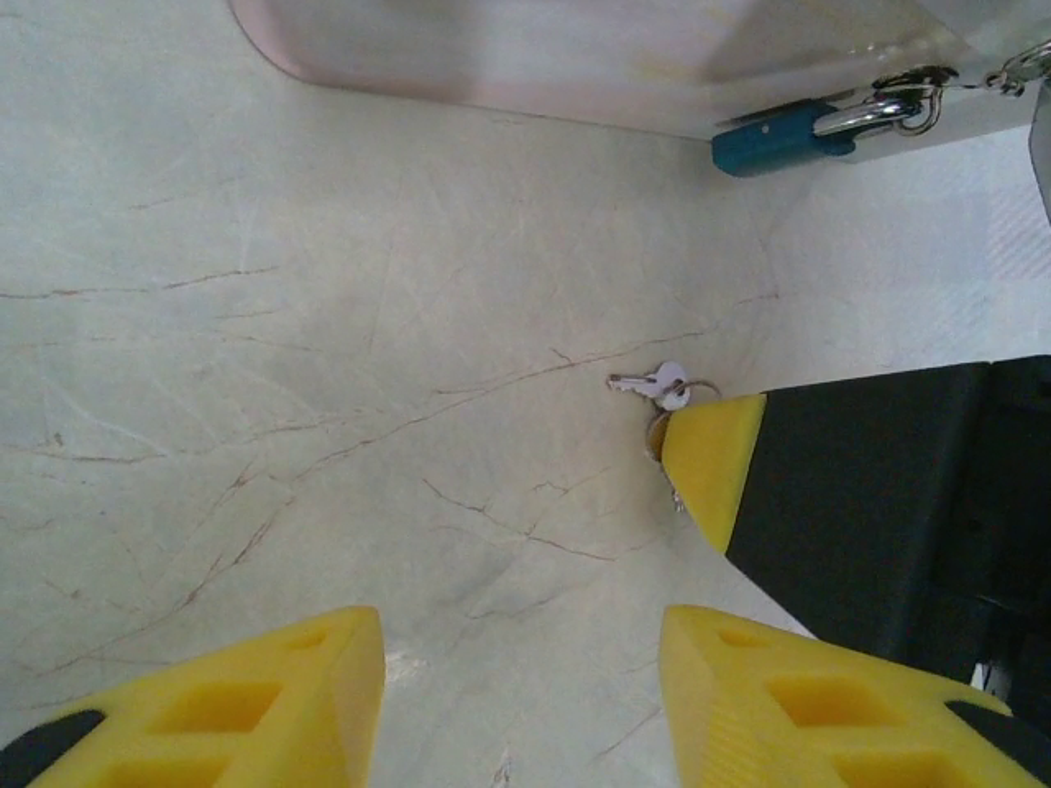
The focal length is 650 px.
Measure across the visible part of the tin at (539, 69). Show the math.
Actual size ≈ 13.1 cm
Edges: (281, 69), (992, 69)
Size in the image = 992 - 281 = 711 px
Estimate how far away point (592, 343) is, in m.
0.153
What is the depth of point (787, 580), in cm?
12.4
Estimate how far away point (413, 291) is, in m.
0.121
